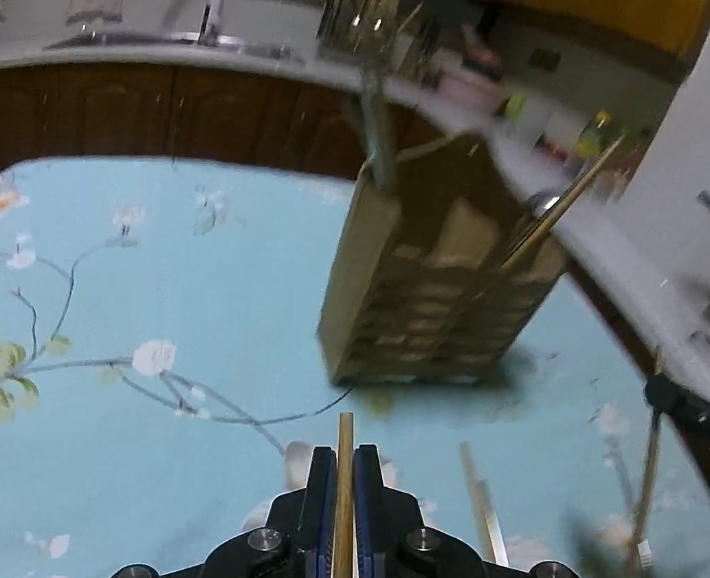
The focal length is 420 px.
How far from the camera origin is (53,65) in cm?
88.7

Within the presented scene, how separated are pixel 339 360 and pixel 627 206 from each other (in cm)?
94.0

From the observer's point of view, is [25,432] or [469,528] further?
[469,528]

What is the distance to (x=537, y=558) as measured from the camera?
0.241 m

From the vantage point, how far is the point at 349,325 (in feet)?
0.948

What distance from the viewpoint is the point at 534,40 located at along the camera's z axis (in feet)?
5.029

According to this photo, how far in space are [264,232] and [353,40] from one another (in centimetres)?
134.0

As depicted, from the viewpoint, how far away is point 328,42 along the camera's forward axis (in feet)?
4.693

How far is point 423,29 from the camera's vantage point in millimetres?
1603

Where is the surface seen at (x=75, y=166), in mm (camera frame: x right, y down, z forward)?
(-361, -176, 456)

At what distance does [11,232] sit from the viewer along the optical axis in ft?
1.087

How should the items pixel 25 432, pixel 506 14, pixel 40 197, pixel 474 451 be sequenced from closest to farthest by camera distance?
pixel 25 432, pixel 474 451, pixel 40 197, pixel 506 14

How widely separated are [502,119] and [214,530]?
5.978 feet

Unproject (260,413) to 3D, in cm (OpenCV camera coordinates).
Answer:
(-6.5, 8.4, 27.6)

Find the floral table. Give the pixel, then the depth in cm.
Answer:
(120, 312), 30.3 cm

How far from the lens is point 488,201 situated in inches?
12.76

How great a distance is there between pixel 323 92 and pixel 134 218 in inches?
37.95

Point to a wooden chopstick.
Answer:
(340, 539)

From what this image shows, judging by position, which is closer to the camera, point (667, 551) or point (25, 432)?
point (25, 432)
